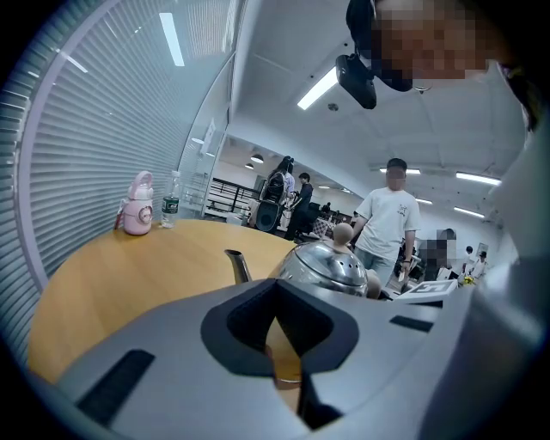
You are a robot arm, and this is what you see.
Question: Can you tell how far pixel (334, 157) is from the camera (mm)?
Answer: About 3897 mm.

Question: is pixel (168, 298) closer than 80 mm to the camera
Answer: No.

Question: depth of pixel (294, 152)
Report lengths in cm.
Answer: About 343.9 cm.

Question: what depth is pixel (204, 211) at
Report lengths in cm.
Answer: About 313.3 cm.

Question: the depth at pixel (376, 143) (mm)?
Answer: About 3108 mm.

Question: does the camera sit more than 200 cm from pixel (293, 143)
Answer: Yes.

